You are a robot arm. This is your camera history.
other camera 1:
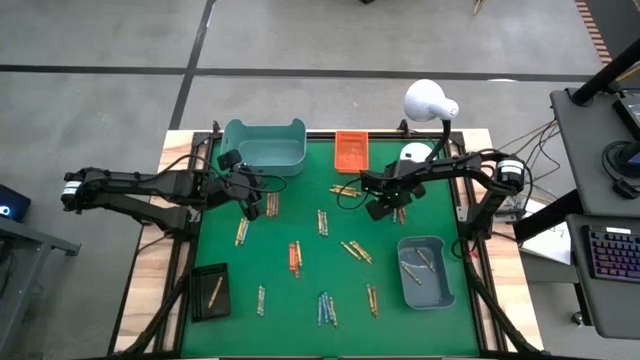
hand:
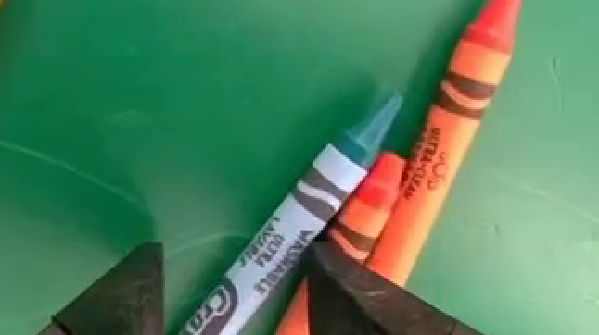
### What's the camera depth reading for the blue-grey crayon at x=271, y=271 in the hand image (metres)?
0.113

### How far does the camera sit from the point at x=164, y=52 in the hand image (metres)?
0.100

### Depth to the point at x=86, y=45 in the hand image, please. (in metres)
0.096

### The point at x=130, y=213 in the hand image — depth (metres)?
0.108

